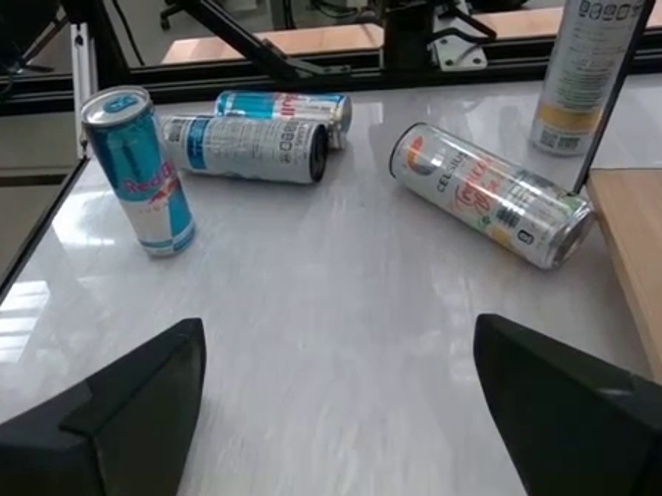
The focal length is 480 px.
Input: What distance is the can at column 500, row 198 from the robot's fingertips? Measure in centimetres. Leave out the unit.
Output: 28.5
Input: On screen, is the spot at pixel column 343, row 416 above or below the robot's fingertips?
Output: below
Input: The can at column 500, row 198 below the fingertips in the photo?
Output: no
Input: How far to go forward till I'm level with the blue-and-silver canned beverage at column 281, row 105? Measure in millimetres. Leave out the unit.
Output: 391
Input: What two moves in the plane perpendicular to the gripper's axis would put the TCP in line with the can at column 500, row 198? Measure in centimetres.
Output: 14.0 to the right, 2.3 down
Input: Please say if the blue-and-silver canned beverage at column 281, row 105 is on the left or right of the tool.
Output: left
